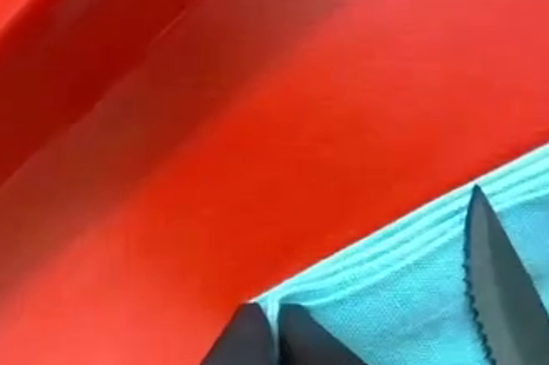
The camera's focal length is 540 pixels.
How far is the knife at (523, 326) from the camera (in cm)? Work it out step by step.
True span ≈ 1.6 cm
Opposite edges: (484, 346), (547, 314)
Apparent span = sqrt((547 - 484)^2 + (346 - 314)^2) = 71 px
Depth = focal length * true span / apparent span = 540 * 1.6 / 71 = 12.2 cm
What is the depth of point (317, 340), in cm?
8.7
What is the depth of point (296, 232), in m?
0.11
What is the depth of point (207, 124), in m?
0.11
